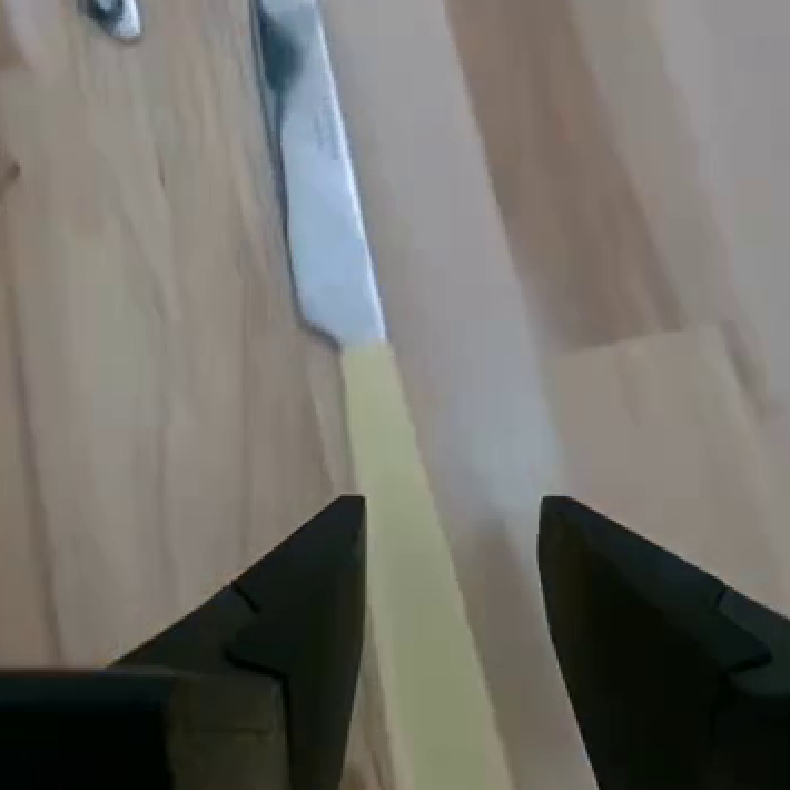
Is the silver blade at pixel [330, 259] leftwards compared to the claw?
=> Yes.
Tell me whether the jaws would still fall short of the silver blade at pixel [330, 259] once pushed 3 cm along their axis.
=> Yes.
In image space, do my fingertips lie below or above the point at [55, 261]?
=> In the photo, the fingertips are below the point at [55, 261].
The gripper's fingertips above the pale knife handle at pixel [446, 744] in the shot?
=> Yes.
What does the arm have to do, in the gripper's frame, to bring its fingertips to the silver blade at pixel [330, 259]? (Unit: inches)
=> Move 0.9 in left, 1.3 in up and 2.0 in forward.
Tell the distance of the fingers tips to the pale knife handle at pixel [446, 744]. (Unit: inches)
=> 1.8 in in a straight line.
